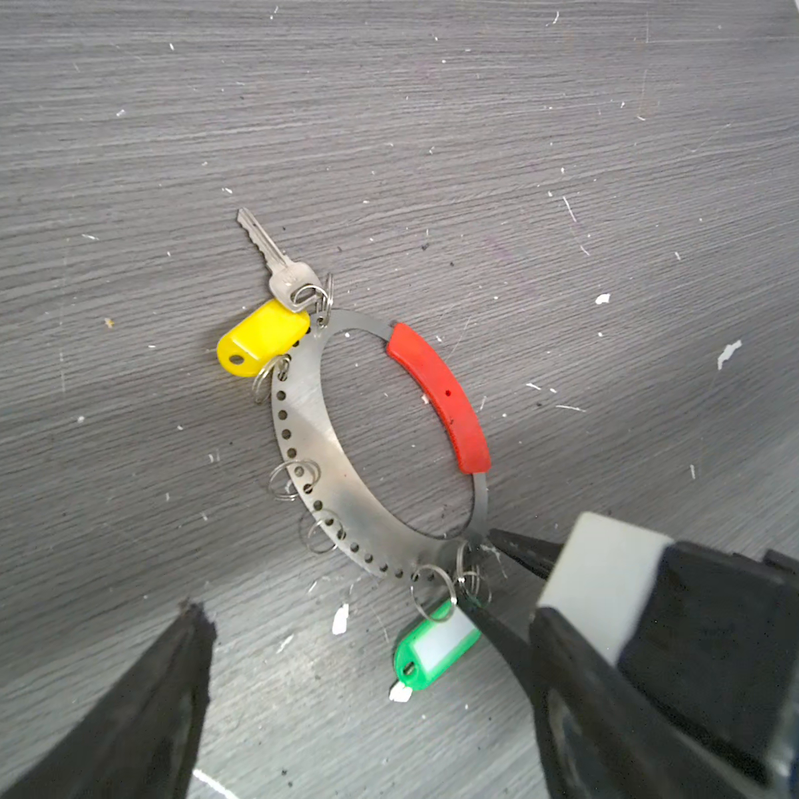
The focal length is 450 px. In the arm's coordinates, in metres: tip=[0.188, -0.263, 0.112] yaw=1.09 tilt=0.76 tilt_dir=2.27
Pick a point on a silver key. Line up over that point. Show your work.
Silver key: pixel (293, 275)
Where the gripper would land: (278, 568)
Offset right in the picture ~ 0.001 m
Offset up in the picture ~ 0.121 m
Picture right, in the arm's axes = (cos(yaw), sin(yaw)) = (cos(1.09), sin(1.09)) = (0.462, 0.887)
Picture up, in the arm's axes = (-sin(yaw), cos(yaw)) = (-0.887, 0.462)
Move = offset right * picture right + offset up * picture up = 0.001 * (0.462, 0.887) + 0.121 * (-0.887, 0.462) = (-0.107, 0.057) m
New position = tip + move = (0.188, -0.263) + (-0.107, 0.057) = (0.081, -0.206) m
Distance to move = sqrt((-0.107)**2 + 0.057**2) = 0.121 m
Lined up before the move (within 0.02 m)? 0.121 >= 0.02, so no
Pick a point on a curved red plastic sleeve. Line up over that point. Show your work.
Curved red plastic sleeve: pixel (409, 347)
Where the gripper would land: (278, 568)
Offset right in the picture ~ 0.059 m
Offset up in the picture ~ 0.094 m
Picture right, in the arm's axes = (cos(yaw), sin(yaw)) = (cos(1.09), sin(1.09)) = (0.462, 0.887)
Picture up, in the arm's axes = (-sin(yaw), cos(yaw)) = (-0.887, 0.462)
Move = offset right * picture right + offset up * picture up = 0.059 * (0.462, 0.887) + 0.094 * (-0.887, 0.462) = (-0.056, 0.096) m
New position = tip + move = (0.188, -0.263) + (-0.056, 0.096) = (0.132, -0.167) m
Distance to move = sqrt((-0.056)**2 + 0.096**2) = 0.111 m
Lined up before the move (within 0.02 m)? 0.111 >= 0.02, so no
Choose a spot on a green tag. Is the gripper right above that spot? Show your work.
Green tag: pixel (431, 647)
Where the gripper would land: (278, 568)
Offset right in the picture ~ 0.069 m
Offset up in the picture ~ -0.034 m
Picture right, in the arm's axes = (cos(yaw), sin(yaw)) = (cos(1.09), sin(1.09)) = (0.462, 0.887)
Picture up, in the arm's axes = (-sin(yaw), cos(yaw)) = (-0.887, 0.462)
Move = offset right * picture right + offset up * picture up = 0.069 * (0.462, 0.887) + (-0.034) * (-0.887, 0.462) = (0.062, 0.045) m
New position = tip + move = (0.188, -0.263) + (0.062, 0.045) = (0.250, -0.218) m
Distance to move = sqrt(0.062**2 + 0.045**2) = 0.077 m
Lined up (within 0.02 m)? 0.077 >= 0.02, so no
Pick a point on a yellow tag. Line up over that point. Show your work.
Yellow tag: pixel (262, 337)
Where the gripper would land: (278, 568)
Offset right in the picture ~ -0.012 m
Offset up in the picture ~ 0.091 m
Picture right, in the arm's axes = (cos(yaw), sin(yaw)) = (cos(1.09), sin(1.09)) = (0.462, 0.887)
Picture up, in the arm's axes = (-sin(yaw), cos(yaw)) = (-0.887, 0.462)
Move = offset right * picture right + offset up * picture up = -0.012 * (0.462, 0.887) + 0.091 * (-0.887, 0.462) = (-0.086, 0.031) m
New position = tip + move = (0.188, -0.263) + (-0.086, 0.031) = (0.102, -0.232) m
Distance to move = sqrt((-0.086)**2 + 0.031**2) = 0.091 m
Lined up before the move (within 0.02 m)? 0.091 >= 0.02, so no
